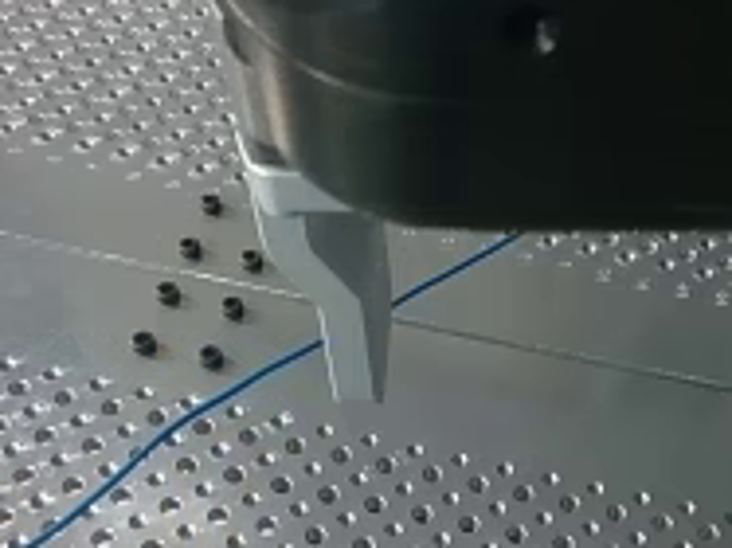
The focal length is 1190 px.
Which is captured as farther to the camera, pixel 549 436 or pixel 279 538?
pixel 549 436

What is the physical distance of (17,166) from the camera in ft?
2.015

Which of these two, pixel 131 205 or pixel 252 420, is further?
pixel 131 205

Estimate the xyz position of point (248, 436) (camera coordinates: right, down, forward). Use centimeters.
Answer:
(-5.0, 7.0, 51.5)

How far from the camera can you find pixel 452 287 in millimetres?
572

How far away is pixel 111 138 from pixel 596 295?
0.261 meters

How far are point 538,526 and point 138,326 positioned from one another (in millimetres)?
201

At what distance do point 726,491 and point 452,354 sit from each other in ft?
0.451

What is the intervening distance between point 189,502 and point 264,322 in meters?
0.098

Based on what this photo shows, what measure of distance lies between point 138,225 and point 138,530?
168mm

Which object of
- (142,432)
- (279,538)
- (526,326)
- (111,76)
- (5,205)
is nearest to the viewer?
(279,538)

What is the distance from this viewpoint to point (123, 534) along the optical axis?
1.576 feet

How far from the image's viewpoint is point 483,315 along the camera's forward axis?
0.561 m

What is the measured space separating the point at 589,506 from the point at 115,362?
21.6 centimetres

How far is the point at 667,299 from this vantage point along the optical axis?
57.1 centimetres

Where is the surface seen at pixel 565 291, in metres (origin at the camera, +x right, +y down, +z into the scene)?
(0.097, 0.008, 0.572)

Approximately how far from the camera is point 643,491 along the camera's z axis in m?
0.498

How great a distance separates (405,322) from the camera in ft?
1.822

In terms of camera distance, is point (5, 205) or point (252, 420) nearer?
point (252, 420)

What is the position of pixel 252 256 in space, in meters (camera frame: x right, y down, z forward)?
(-0.054, -0.008, 0.580)

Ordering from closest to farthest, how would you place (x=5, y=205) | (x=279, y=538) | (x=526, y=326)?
1. (x=279, y=538)
2. (x=526, y=326)
3. (x=5, y=205)

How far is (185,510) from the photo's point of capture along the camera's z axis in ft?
1.600

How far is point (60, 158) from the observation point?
0.620 m
